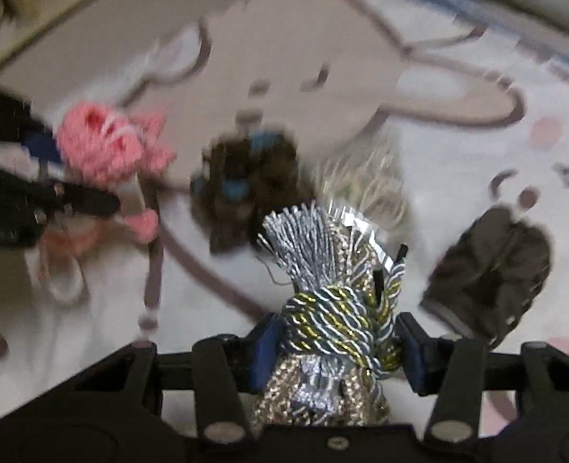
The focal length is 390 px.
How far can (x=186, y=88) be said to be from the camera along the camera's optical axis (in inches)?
14.11

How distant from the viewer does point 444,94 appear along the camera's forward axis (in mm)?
318

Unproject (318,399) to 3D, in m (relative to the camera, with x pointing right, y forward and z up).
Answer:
(0.009, 0.104, -0.049)

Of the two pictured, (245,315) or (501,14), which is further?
(501,14)

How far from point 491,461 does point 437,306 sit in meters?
0.18

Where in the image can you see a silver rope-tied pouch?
(333,281)

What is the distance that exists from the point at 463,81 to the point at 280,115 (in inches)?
7.04

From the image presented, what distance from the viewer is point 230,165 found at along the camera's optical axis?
21.7 cm

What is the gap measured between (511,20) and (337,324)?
539 mm

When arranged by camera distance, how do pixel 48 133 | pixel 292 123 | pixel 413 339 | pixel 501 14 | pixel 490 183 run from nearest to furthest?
pixel 413 339
pixel 48 133
pixel 490 183
pixel 292 123
pixel 501 14

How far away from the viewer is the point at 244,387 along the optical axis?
92mm

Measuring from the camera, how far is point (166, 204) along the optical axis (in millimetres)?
288

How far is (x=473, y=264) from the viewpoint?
0.635 ft

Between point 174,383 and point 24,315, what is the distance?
239 millimetres

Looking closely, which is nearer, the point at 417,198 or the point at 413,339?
the point at 413,339

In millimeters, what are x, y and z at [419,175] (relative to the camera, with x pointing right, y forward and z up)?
(100, 275, 43)

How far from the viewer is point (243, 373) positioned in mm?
93

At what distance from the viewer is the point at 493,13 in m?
0.43
